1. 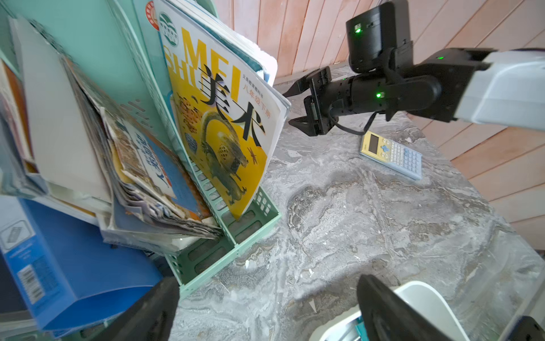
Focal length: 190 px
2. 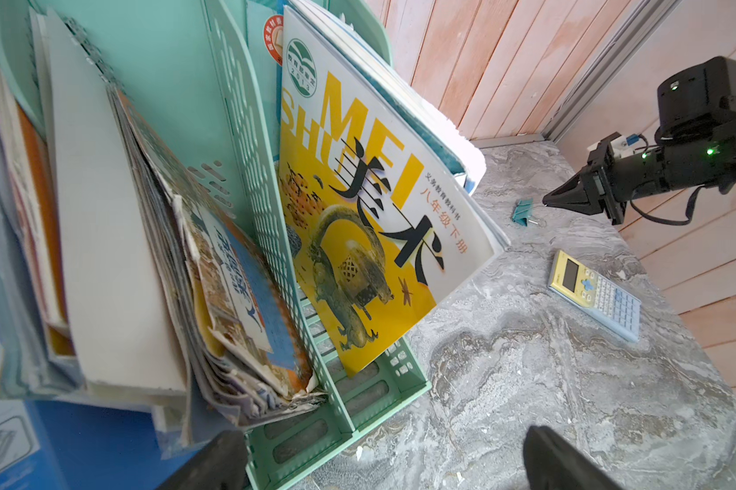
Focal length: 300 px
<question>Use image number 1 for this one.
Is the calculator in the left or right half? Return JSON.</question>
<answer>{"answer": "right"}</answer>
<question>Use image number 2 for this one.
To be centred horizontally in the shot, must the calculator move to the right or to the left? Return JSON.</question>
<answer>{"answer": "left"}</answer>
